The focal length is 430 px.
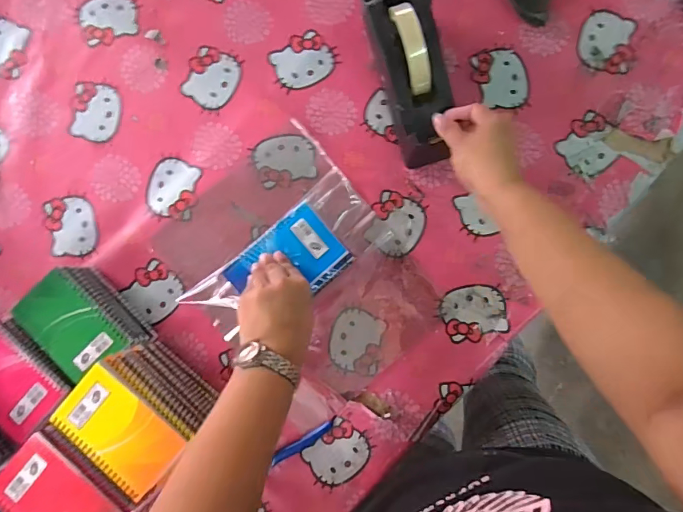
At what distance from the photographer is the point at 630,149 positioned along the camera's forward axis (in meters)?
0.53

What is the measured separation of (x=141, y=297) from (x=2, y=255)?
0.659ft

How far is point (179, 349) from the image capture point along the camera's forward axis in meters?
0.59

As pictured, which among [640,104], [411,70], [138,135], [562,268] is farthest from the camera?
[138,135]

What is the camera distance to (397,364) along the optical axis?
0.56 m

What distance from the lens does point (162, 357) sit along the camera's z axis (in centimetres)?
56.6

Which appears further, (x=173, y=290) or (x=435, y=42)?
(x=173, y=290)

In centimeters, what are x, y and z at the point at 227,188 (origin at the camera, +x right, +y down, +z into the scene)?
(-15.2, -9.1, 58.8)

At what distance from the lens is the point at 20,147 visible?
619mm

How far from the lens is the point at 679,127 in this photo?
51.7 centimetres

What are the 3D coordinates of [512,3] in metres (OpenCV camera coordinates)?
(0.226, -0.335, 0.545)

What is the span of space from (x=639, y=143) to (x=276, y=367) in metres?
0.52

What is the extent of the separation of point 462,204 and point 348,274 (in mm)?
176

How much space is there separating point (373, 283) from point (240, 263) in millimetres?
170

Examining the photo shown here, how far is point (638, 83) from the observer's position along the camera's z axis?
0.53 m

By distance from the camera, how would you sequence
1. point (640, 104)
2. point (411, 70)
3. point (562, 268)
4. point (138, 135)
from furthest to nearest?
1. point (138, 135)
2. point (640, 104)
3. point (411, 70)
4. point (562, 268)

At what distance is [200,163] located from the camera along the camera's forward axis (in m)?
0.59

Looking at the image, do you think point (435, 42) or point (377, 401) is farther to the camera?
point (377, 401)

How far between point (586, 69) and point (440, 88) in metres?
0.22

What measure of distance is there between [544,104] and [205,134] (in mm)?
454

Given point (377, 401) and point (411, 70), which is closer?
point (411, 70)

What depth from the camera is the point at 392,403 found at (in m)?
0.56

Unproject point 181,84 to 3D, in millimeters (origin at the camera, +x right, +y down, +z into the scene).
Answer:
(-216, -233, 594)
